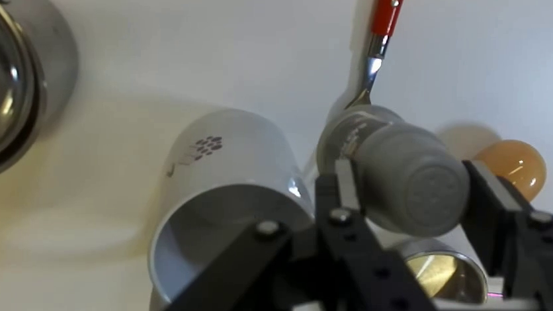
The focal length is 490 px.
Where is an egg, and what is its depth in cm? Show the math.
Position in the image: (510, 157)
Opposite edges: (492, 144), (544, 184)
Apparent span = sqrt((544 - 492)^2 + (184 - 144)^2) = 66 px
True span: about 4.1 cm
Distance from the camera = focal length * true span / apparent span = 490 * 4.1 / 66 = 30.4 cm
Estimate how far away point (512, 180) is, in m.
0.311
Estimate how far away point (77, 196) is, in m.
0.301
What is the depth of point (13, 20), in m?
0.196
